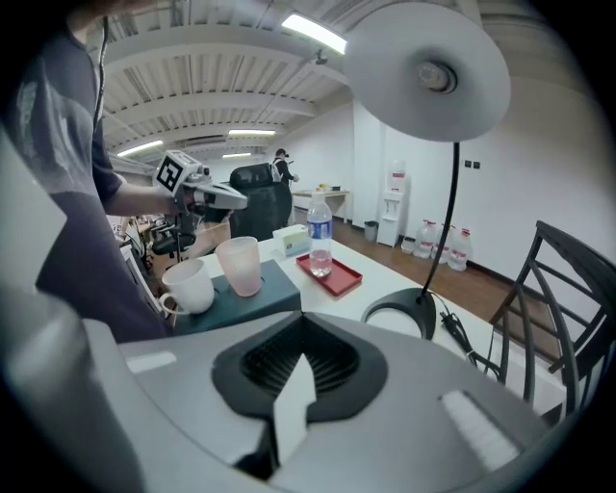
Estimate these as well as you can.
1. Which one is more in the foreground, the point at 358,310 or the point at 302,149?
The point at 358,310
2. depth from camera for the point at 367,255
Around 202 cm
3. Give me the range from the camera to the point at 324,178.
Around 349 cm
